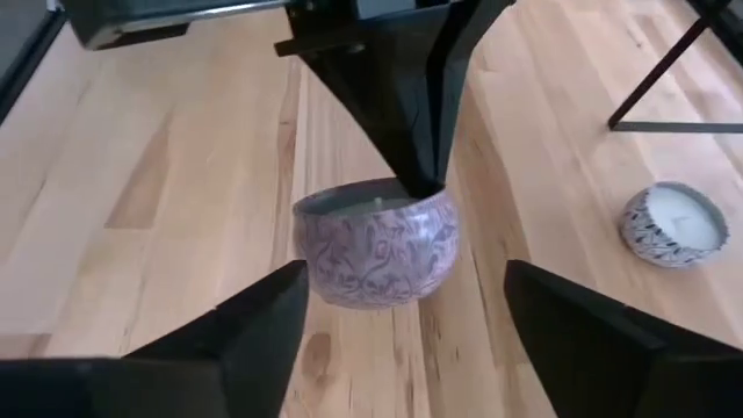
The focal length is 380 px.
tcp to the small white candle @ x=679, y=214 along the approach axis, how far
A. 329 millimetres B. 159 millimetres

B. 159 millimetres

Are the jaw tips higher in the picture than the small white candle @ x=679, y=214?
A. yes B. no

B. no

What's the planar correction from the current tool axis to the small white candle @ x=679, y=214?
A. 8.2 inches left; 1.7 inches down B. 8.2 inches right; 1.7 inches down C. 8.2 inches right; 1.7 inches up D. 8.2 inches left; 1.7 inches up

B. 8.2 inches right; 1.7 inches down

